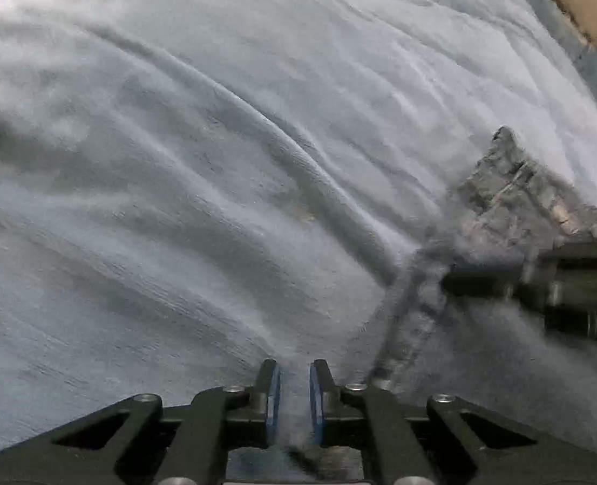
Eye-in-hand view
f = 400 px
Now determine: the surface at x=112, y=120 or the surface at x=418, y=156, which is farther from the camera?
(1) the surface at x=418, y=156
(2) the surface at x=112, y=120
(1)
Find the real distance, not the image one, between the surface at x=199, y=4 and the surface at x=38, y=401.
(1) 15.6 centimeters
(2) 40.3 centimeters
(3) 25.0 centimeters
(3)
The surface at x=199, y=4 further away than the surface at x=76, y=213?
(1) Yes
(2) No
(1)
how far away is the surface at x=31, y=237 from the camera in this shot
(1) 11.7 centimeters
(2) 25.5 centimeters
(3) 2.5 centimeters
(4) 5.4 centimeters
(1)
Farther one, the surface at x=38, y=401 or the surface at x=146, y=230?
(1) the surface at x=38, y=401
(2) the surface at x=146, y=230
(2)
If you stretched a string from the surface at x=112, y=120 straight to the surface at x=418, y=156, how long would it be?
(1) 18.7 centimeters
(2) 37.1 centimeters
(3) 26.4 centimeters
(1)
